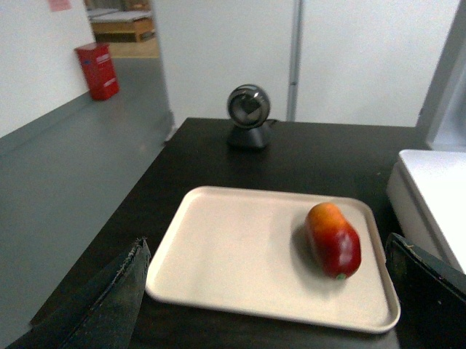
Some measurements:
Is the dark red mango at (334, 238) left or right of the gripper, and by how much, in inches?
Right: 4.2 inches
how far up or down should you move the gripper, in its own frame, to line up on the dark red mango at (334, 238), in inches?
Down: 6.7 inches
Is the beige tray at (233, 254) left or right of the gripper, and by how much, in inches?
Left: 0.7 inches
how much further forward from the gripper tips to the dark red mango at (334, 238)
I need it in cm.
19.3 centimeters
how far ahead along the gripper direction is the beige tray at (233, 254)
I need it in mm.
225 millimeters
